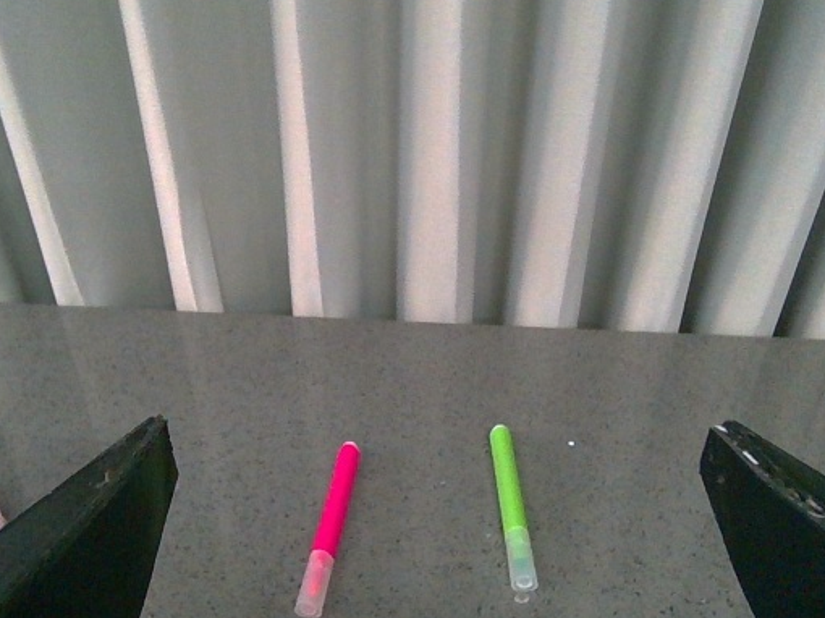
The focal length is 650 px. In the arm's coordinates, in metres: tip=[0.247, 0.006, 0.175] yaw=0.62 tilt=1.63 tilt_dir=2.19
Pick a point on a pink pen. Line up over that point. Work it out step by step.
Pink pen: pixel (329, 520)
Spot straight below the gripper: below the image
Offset right in the image ≈ -0.043 m
Offset up in the image ≈ 0.221 m
Image right, in the arm's axes = (cos(yaw), sin(yaw)) = (cos(0.62), sin(0.62)) = (0.814, 0.581)
Image up, in the arm's axes = (-sin(yaw), cos(yaw)) = (-0.581, 0.814)
Move = offset right × image right + offset up × image up = -0.043 × (0.814, 0.581) + 0.221 × (-0.581, 0.814) = (-0.163, 0.155) m
Target = tip + move = (0.247, 0.006) + (-0.163, 0.155) = (0.084, 0.161) m
Length of the move = √((-0.163)² + 0.155²) = 0.225 m
Lined up before moving (within 0.02 m)? 0.225 ≥ 0.02, so no
